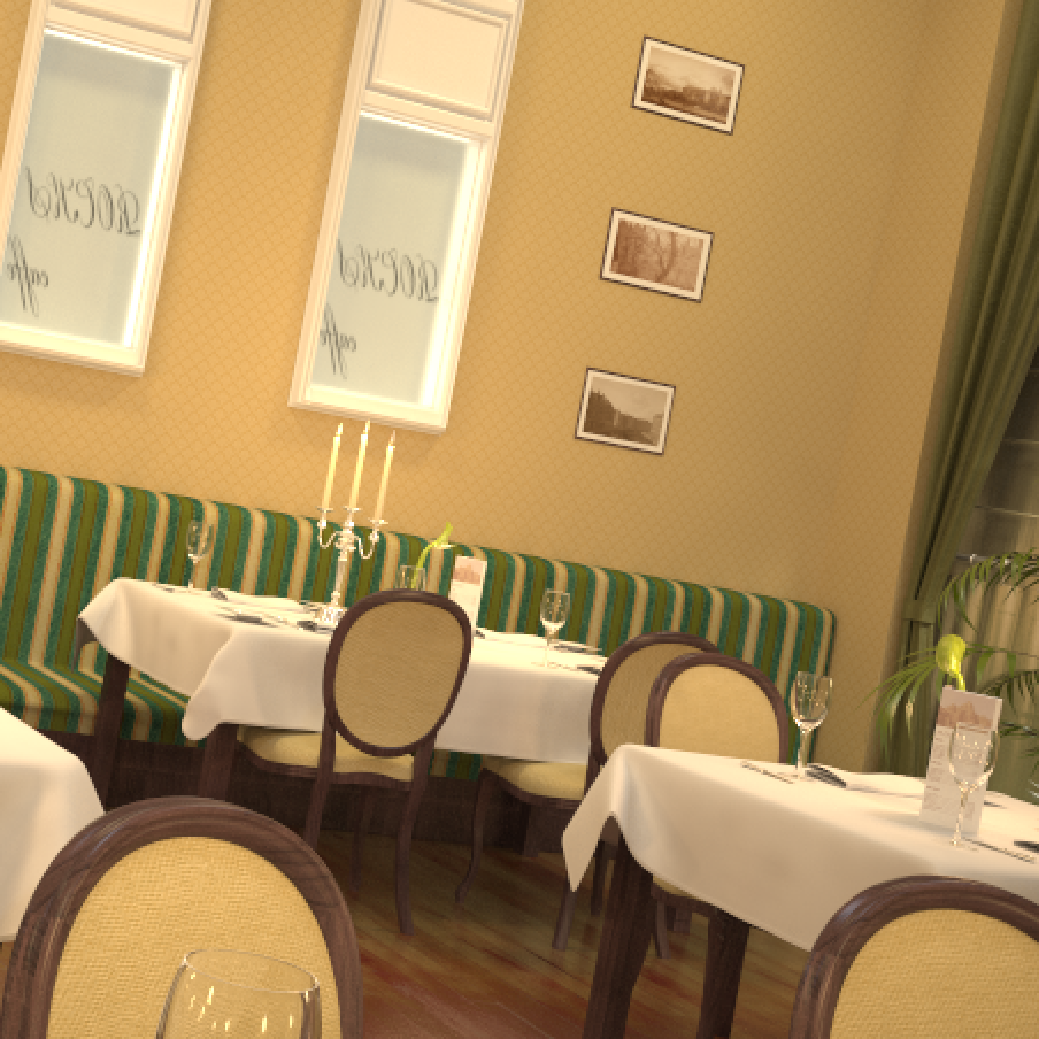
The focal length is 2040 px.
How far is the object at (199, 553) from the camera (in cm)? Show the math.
Edge pixels: (204, 519), (189, 588)
Real size ≈ 22.9 cm
Size in the image = √((204 - 189)² + (588 - 519)²) = 71 px
Distance from the camera = focal length × real size / size in the image = 2040 × 22.9 / 71 = 658.0 cm
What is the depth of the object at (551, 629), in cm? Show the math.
Edge pixels: (556, 589), (546, 665)
Real size ≈ 23.4 cm
Size in the image = √((556 - 546)² + (665 - 589)²) = 77 px
Distance from the camera = focal length × real size / size in the image = 2040 × 23.4 / 77 = 619.9 cm
